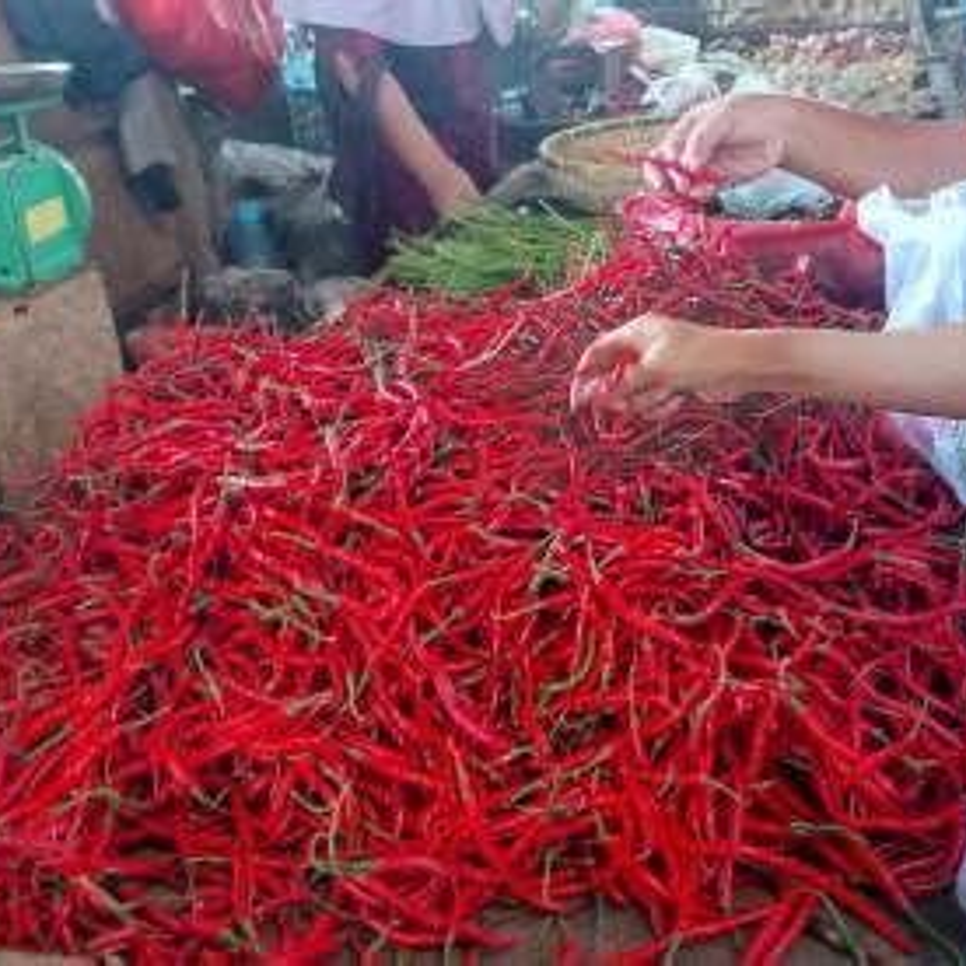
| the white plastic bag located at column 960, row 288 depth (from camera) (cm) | 176.7 |
